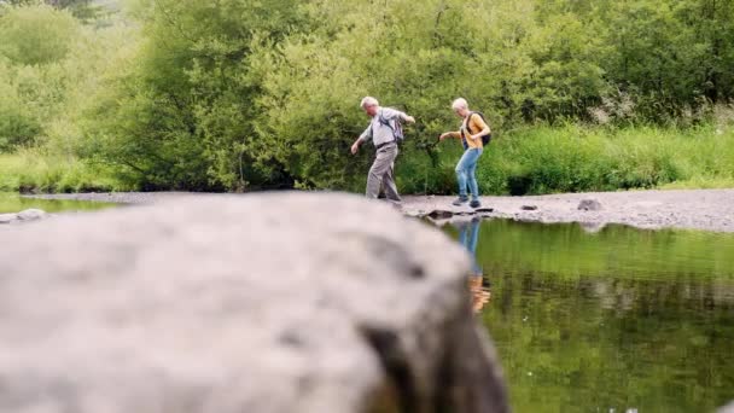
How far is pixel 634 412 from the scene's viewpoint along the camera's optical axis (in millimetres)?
5164

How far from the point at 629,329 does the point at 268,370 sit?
222 inches

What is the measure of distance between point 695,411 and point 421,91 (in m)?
20.5

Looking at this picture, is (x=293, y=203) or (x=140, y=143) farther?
(x=140, y=143)

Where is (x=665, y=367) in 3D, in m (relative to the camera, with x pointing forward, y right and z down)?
(6.16, 1.73, 0.93)

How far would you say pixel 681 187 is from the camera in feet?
73.2

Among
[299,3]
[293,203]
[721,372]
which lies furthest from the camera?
[299,3]

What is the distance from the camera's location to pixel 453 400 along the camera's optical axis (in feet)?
9.33

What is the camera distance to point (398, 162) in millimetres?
27219

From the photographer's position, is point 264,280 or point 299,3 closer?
point 264,280

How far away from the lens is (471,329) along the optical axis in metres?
3.01

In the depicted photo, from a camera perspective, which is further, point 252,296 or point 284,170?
point 284,170

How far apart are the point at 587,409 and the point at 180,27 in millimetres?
28698

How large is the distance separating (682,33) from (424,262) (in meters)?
32.2

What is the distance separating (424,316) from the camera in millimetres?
2598

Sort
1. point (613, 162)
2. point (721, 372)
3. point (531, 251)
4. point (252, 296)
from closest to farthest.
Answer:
point (252, 296)
point (721, 372)
point (531, 251)
point (613, 162)

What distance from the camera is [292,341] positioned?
7.49 ft

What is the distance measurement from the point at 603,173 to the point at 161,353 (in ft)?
78.4

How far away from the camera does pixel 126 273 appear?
241 centimetres

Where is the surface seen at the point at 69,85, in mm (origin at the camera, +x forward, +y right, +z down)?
(51688, -14478, -5903)

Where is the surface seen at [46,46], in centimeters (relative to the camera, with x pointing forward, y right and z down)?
(6138, -1852, -924)

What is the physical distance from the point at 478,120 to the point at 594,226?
2729 millimetres

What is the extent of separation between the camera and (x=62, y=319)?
87.5 inches
